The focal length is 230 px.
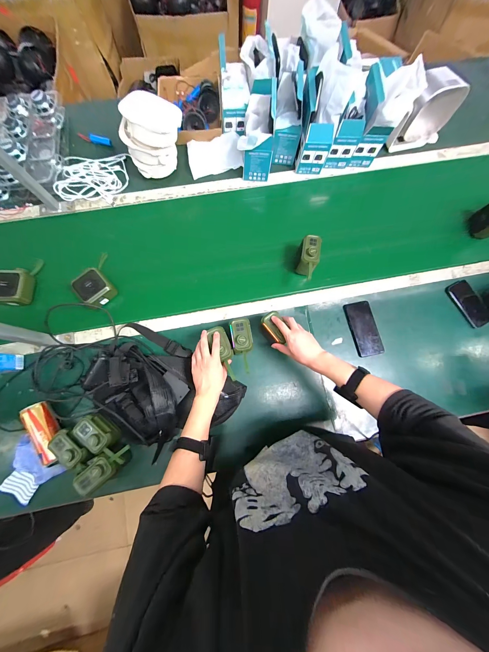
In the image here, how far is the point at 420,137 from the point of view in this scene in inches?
30.91

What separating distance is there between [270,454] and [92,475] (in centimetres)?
38.9

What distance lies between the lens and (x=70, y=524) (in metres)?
1.109

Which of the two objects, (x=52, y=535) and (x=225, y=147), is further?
(x=52, y=535)

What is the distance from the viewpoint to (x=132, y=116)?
1.867ft

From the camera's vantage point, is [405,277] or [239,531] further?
[405,277]

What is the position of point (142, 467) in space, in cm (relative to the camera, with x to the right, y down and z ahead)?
(-26.0, 36.1, 57.8)

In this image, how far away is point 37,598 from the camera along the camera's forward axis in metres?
1.111

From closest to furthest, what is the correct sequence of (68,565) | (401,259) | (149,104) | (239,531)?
(239,531)
(149,104)
(401,259)
(68,565)

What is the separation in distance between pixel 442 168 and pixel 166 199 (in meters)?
1.049

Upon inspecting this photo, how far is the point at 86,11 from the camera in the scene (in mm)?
1057

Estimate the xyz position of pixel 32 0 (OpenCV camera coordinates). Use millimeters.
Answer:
(-913, -1397, 972)

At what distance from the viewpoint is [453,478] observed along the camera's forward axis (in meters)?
0.250

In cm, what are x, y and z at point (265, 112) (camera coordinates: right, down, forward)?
(6.1, -62.0, 65.7)

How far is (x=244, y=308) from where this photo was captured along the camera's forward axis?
675mm

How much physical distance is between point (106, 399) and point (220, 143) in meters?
0.852

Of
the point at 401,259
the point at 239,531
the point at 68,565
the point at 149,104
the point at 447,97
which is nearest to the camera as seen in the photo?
the point at 239,531

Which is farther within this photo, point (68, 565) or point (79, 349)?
point (68, 565)

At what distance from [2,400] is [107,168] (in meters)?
0.764

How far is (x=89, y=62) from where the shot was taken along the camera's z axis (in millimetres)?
1163

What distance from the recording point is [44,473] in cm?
56.4

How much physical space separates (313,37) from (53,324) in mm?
1193

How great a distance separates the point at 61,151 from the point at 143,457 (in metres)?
1.007
